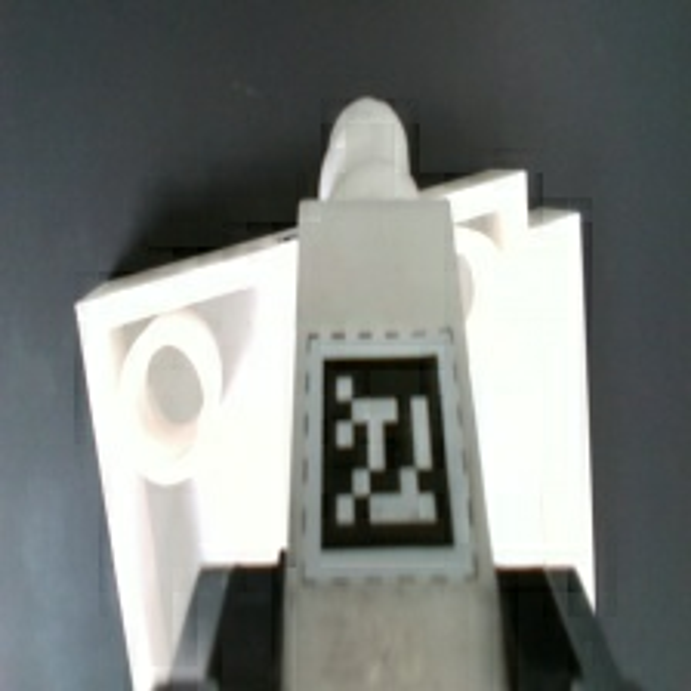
Question: The spot at (198,476) — depth? Give it in centimeters.
Answer: 20.6 cm

Question: Guess how far the spot at (35,482) is from the lens. Give it in centimeters.
Answer: 19.8 cm

Question: Which object, the spot at (529,103) or the spot at (13,146), has more distance to the camera?
Answer: The spot at (529,103)

